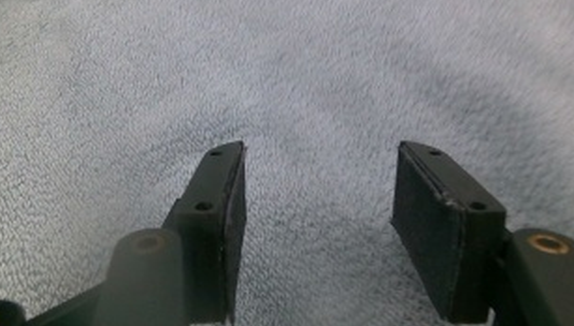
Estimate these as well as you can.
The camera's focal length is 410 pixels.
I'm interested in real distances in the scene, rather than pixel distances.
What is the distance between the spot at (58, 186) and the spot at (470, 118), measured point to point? approx. 16.0 centimeters
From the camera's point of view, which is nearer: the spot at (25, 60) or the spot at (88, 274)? the spot at (88, 274)
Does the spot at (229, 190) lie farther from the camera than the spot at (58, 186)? no
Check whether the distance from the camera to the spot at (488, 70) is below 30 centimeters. yes
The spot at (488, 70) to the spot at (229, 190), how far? approx. 12.2 centimeters
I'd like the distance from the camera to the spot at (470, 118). approx. 14.8 centimeters
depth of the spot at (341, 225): approx. 13.7 centimeters
